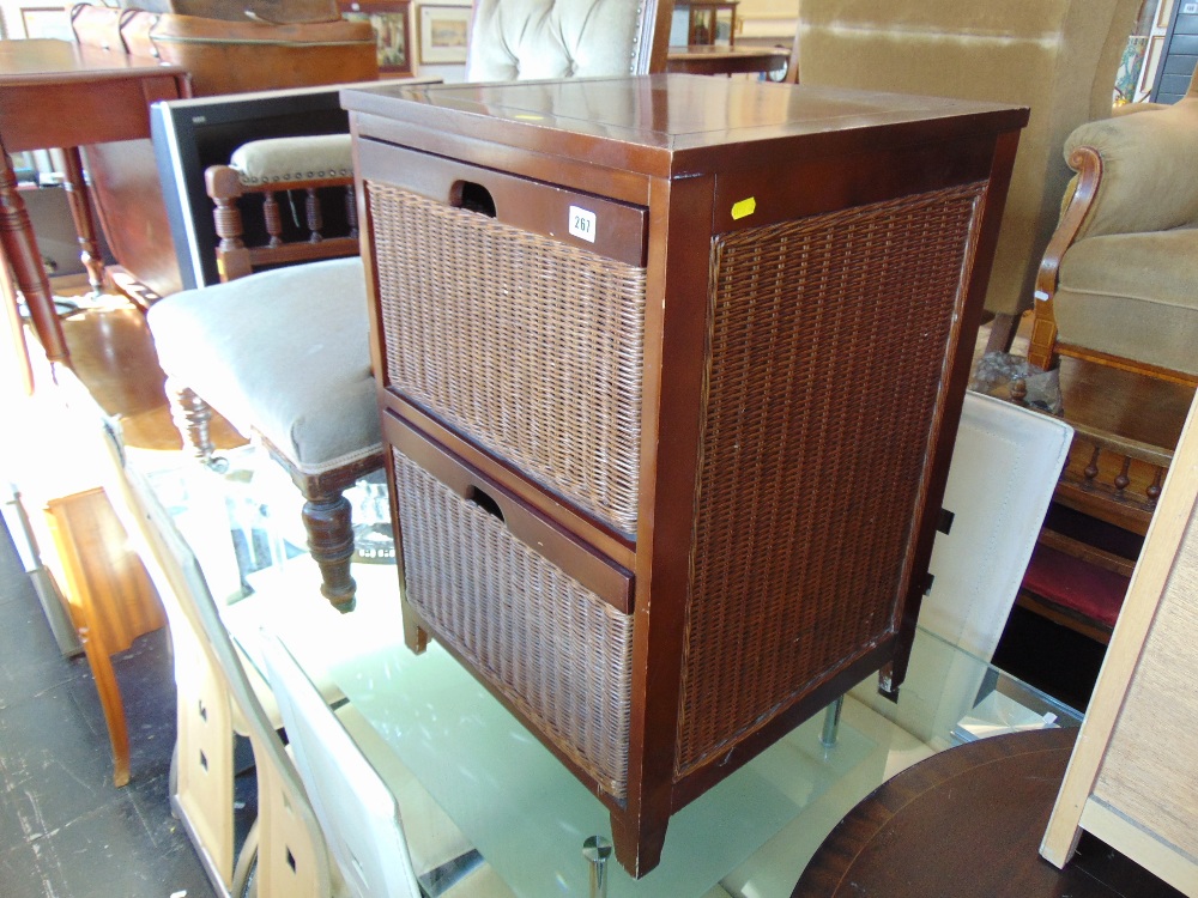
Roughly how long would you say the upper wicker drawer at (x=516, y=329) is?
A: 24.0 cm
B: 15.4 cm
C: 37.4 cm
C: 37.4 cm
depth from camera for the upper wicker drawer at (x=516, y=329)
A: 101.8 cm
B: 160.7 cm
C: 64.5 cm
A: 101.8 cm
